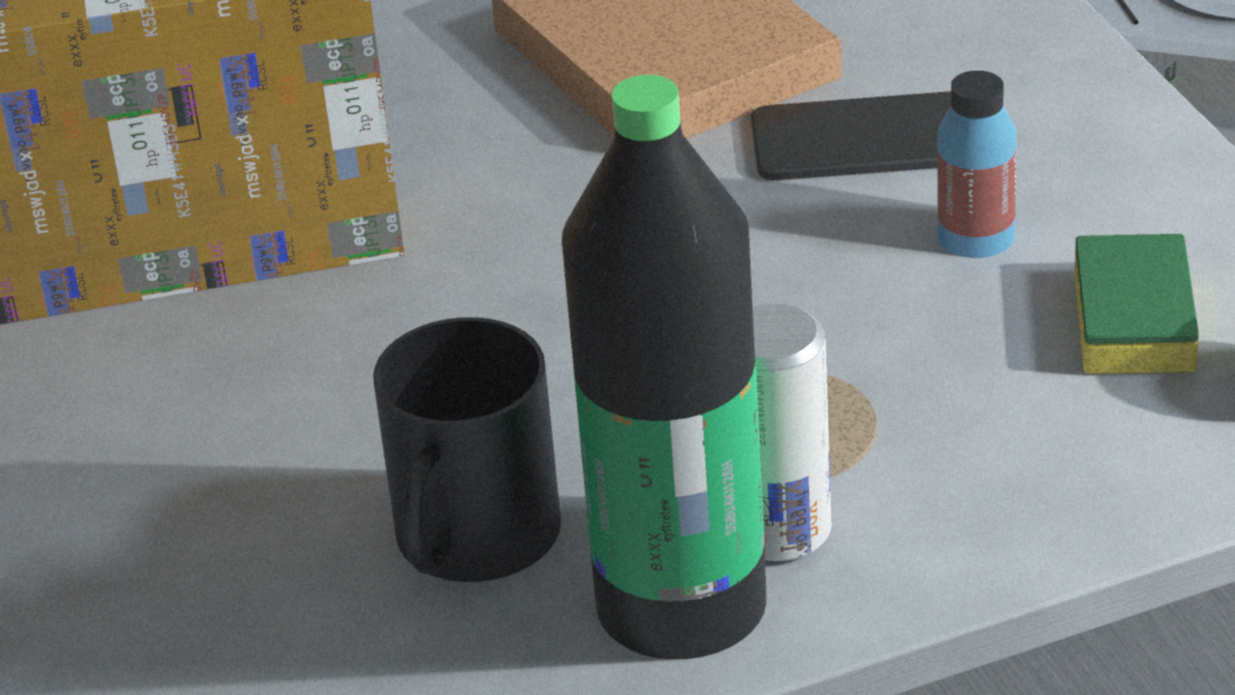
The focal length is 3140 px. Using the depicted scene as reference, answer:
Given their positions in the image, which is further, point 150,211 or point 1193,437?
point 150,211

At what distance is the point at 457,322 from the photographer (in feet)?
5.361

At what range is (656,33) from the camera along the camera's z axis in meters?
1.982

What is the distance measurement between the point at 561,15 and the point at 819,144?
0.205 m

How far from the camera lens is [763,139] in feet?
6.300

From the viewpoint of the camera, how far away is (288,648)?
5.253 ft

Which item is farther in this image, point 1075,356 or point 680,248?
point 1075,356

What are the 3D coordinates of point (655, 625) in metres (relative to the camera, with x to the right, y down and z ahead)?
(0.019, 0.139, 1.564)

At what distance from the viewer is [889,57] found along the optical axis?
1.998 m

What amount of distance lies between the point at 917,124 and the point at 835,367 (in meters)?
0.234

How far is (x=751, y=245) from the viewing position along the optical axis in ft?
6.065

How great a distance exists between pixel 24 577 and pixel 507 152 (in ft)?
1.465

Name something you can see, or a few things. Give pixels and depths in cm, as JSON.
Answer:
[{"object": "mug", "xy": [469, 469], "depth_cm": 158.5}, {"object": "sponge", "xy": [1136, 304], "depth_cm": 173.5}]

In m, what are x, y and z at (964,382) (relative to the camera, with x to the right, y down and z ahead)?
(0.192, 0.019, 1.735)

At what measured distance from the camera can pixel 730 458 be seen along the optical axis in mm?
1509

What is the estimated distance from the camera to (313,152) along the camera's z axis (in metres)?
1.806

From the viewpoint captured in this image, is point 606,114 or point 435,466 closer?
point 435,466

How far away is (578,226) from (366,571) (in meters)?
0.282
